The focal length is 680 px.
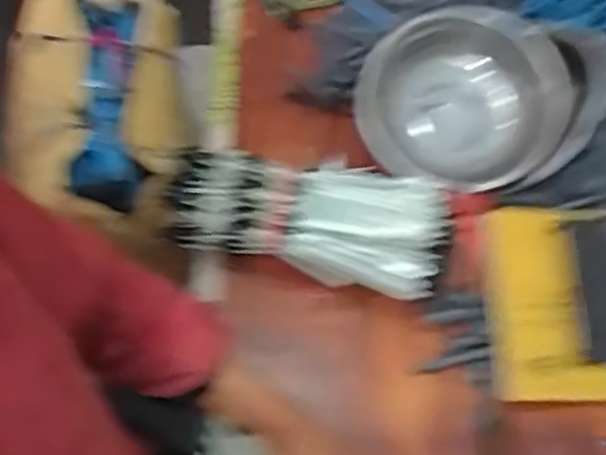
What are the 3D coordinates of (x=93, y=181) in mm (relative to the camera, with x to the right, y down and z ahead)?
(-291, -63, 936)

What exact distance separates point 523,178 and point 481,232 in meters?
0.079

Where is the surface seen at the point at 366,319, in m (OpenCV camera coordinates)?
(0.076, 0.109, 0.825)

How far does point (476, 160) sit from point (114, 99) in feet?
1.746

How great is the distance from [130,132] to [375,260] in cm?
50.2

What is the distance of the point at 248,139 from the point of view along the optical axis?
38.15 inches

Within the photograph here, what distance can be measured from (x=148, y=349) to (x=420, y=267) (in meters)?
0.341

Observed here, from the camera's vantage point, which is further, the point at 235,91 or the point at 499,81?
the point at 235,91

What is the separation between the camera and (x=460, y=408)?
78.2cm

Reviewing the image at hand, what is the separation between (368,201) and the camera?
0.779 meters

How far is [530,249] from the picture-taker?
2.657 ft

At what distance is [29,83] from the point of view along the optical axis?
101.7 centimetres

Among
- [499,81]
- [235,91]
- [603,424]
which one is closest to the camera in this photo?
[603,424]

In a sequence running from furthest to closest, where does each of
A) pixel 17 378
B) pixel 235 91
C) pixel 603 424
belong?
pixel 235 91 → pixel 603 424 → pixel 17 378

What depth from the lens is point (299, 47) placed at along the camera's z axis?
102.3cm

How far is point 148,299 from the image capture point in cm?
52.3

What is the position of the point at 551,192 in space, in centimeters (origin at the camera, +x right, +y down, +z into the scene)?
(31.2, -4.5, 87.6)

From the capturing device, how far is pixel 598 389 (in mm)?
773

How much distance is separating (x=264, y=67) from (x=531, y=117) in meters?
0.391

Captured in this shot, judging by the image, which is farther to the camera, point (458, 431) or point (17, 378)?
point (458, 431)

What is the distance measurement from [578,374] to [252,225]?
0.397 m

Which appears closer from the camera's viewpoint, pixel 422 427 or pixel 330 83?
pixel 422 427

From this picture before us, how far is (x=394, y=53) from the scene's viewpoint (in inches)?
35.06
